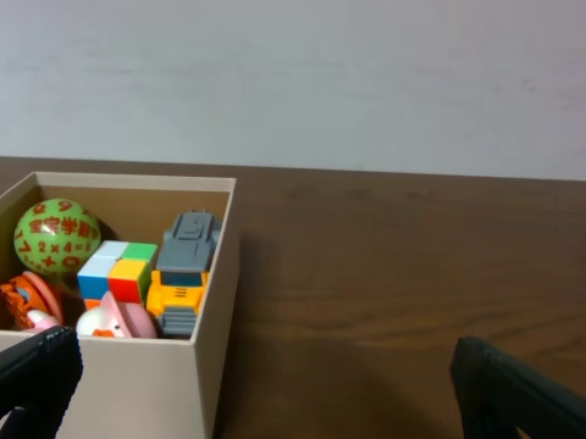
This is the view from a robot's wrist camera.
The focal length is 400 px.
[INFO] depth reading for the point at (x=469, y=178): 613 millimetres
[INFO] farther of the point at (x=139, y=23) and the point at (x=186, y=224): The point at (x=139, y=23)
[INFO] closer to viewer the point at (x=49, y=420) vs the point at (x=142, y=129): The point at (x=49, y=420)
